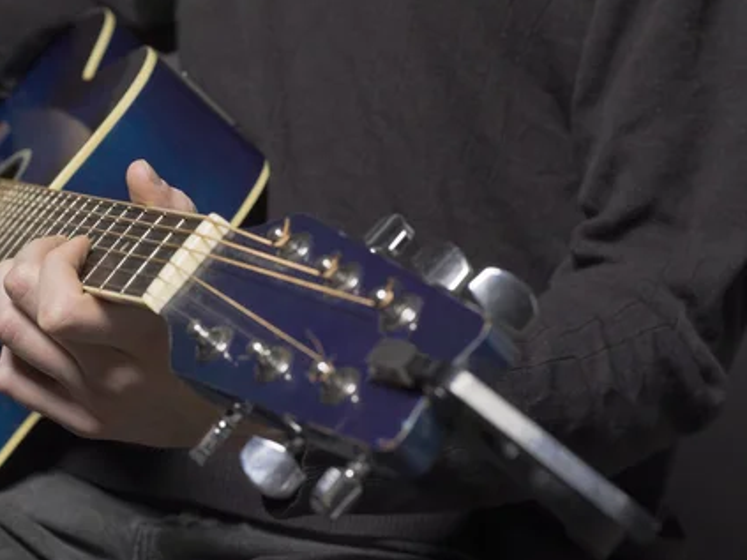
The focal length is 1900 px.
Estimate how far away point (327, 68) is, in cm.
132.9
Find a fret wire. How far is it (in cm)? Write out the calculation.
Location: (149, 257)
Opposite edges: (126, 292), (161, 216)
Size in pixels = sqrt((161 - 126)^2 + (292 - 216)^2) = 84 px
Actual size ≈ 4.5 cm
Distance = focal length * actual size / size in pixels = 1900 * 4.5 / 84 = 101.8 cm
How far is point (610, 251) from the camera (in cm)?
109.6
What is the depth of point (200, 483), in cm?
124.0
